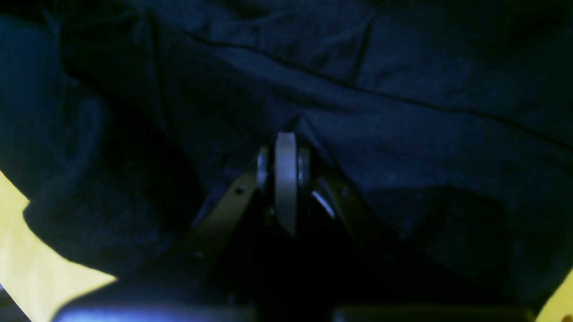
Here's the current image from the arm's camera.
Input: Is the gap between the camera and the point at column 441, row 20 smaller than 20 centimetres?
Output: yep
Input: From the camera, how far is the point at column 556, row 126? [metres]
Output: I'd estimate 0.10 metres.
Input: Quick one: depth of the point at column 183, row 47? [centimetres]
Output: The camera is 14 centimetres from the point at column 183, row 47.
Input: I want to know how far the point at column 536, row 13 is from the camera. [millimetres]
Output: Looks like 96 millimetres.
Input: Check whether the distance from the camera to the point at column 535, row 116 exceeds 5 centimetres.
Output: yep
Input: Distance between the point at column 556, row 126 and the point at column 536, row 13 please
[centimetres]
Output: About 4 centimetres, straight-line.
